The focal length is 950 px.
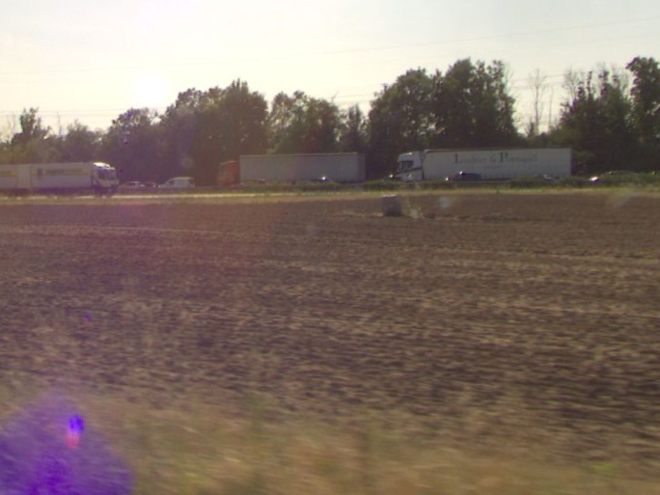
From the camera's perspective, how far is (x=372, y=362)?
32.8ft

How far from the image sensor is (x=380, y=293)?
584 inches

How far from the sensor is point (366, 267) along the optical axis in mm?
18424

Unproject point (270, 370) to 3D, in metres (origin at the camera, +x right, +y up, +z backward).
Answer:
(-0.61, -1.16, -9.48)

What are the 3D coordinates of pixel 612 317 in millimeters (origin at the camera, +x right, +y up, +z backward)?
(3402, -830, -13156)

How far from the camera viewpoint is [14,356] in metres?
9.61

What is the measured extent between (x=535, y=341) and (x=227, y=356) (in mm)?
3438

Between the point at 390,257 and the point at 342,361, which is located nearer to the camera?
the point at 342,361

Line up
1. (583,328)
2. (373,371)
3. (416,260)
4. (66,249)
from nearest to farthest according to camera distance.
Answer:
(373,371) → (583,328) → (416,260) → (66,249)

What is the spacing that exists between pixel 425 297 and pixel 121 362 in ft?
19.9

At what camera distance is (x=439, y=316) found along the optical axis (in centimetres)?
1294

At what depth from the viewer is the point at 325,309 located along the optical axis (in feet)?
43.6

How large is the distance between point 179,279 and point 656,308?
23.3 feet

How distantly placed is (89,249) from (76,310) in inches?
368

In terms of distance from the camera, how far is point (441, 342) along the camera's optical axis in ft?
36.3

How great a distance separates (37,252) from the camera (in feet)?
70.2

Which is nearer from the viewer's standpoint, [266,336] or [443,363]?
[443,363]

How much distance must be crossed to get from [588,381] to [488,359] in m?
1.05

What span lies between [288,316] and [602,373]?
419cm

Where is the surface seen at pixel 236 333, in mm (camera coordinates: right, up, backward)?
(-1122, -988, -11436)

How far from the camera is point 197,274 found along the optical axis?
1712 cm

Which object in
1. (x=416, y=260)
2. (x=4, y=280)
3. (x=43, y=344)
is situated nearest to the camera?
(x=43, y=344)

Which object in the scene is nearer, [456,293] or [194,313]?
[194,313]
